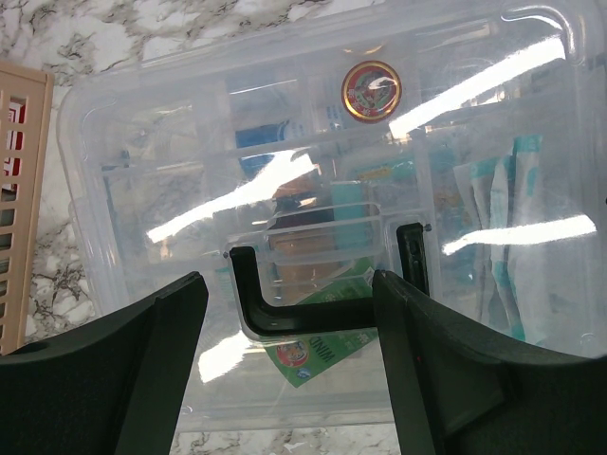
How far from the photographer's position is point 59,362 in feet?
0.204

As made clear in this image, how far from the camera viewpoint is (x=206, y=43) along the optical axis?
0.274m

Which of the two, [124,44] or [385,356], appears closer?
[385,356]

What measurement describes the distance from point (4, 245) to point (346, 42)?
31.1 cm

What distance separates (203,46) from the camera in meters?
0.273

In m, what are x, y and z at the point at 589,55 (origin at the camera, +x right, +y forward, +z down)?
(0.184, 0.240, -0.115)

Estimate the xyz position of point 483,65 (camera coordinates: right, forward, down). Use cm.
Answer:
(11.9, 24.9, -11.2)

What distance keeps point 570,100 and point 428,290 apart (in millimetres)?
196

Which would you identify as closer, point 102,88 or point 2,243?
point 102,88

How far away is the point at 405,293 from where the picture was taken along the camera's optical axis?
11.4cm

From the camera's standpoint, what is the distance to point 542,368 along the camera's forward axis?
0.147ft

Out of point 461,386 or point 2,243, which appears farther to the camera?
point 2,243

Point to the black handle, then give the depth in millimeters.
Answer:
(313, 318), 157 millimeters

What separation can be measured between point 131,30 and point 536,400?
0.334 m

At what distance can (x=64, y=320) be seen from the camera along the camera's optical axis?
32.9 cm

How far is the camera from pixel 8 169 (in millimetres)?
281

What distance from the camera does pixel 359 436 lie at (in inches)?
12.03

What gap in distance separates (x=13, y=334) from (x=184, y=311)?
30.7 cm
